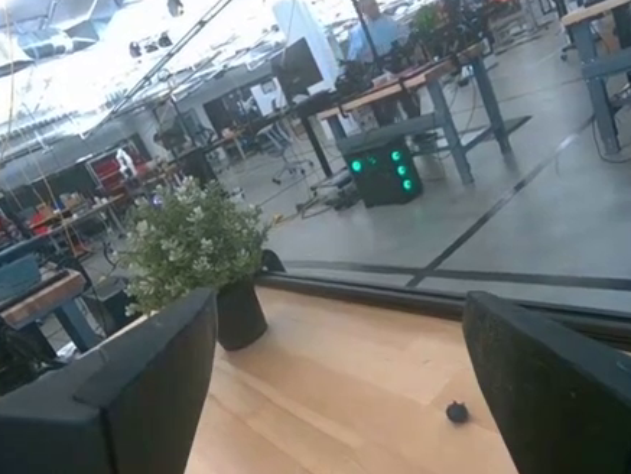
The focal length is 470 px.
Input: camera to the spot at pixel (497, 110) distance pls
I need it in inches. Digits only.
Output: 124.7
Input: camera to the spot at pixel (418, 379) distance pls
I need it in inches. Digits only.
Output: 15.1
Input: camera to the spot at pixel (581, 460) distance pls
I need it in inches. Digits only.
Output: 2.9
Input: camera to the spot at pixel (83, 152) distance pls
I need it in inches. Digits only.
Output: 146.9
